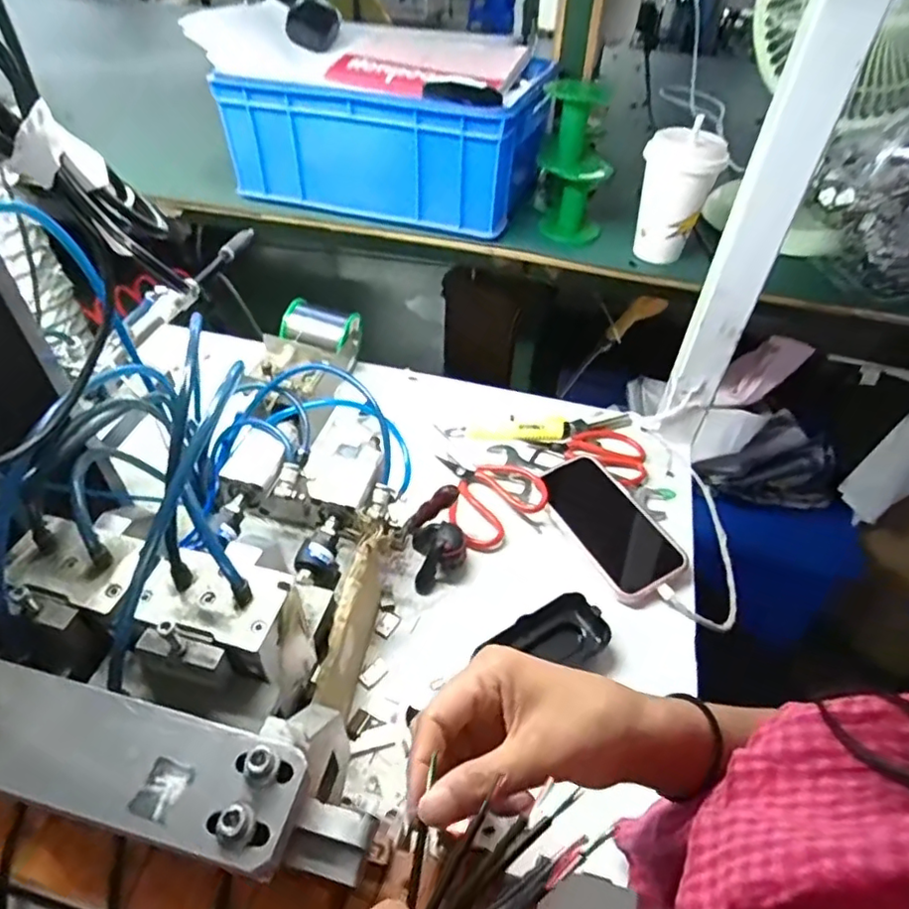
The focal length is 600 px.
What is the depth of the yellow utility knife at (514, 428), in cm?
64.3
